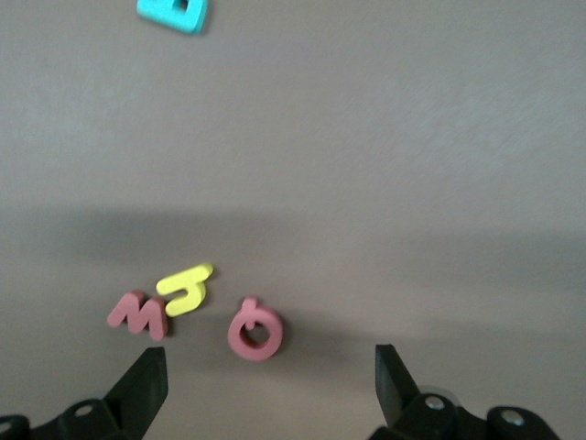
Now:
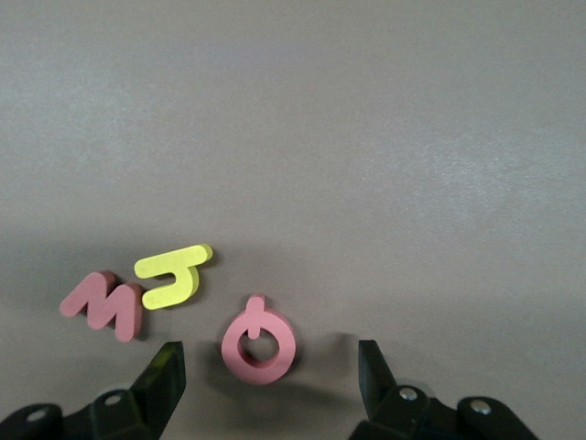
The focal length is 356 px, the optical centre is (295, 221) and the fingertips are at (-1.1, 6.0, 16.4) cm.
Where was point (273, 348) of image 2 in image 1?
[266, 334]
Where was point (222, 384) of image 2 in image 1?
[231, 361]
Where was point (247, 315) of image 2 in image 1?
[243, 313]
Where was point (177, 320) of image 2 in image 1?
[194, 320]
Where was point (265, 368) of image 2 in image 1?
[261, 348]
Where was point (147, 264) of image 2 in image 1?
[165, 283]
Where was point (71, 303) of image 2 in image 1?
[115, 317]
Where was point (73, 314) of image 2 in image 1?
[118, 325]
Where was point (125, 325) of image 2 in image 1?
[156, 328]
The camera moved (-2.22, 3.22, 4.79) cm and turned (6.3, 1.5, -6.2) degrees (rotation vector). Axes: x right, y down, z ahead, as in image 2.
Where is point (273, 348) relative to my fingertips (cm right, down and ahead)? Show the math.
Match in image 1: (266, 334)
Lens distortion: small
Corrected for the turn = (266, 334) rotated by (-6.3, -1.5, 6.2) degrees = (240, 375)
Shift in x = 240 - 273 = -33 px
Pixels from centre = 240 - 295 = -55 px
Depth = (focal length * move right - pixels from centre * move ahead) / shift = (356 * (-2.22) - (-55) * 4.79) / (-33) = (-790.32 - (-263.45)) / (-33) = -526.87 / (-33) = 16.0 cm
Right of the camera = (x - centre x) * depth / focal length = (273 - 295) * 16.0 / 356 = -1.0 cm
Down from the camera = (y - centre y) * depth / focal length = (348 - 221) * 16.0 / 356 = 5.7 cm
Offset = (right, down, depth) - fingertips = (-1.0, 5.7, 16.0) - (-1.1, 6.0, 16.4) = (0.1, -0.3, -0.4) cm
Between the fingers? yes
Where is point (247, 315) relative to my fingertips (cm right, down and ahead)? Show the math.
Match in image 1: (243, 313)
Lens distortion: small
Corrected for the turn = (243, 313) rotated by (-6.3, -1.5, 6.2) degrees = (219, 350)
Shift in y = 350 - 315 = 35 px
Pixels from centre = 350 - 221 = 129 px
Depth = (focal length * move down - pixels from centre * move ahead) / shift = (356 * 3.22 - 129 * 4.79) / 35 = (1146.32 - 617.91) / 35 = 528.41 / 35 = 15.1 cm
Right of the camera = (x - centre x) * depth / focal length = (247 - 295) * 15.1 / 356 = -2.0 cm
Down from the camera = (y - centre y) * depth / focal length = (315 - 221) * 15.1 / 356 = 4.0 cm
Offset = (right, down, depth) - fingertips = (-2.0, 4.0, 15.1) - (-1.1, 6.0, 16.4) = (-0.9, -2.0, -1.3) cm
Between the fingers? no
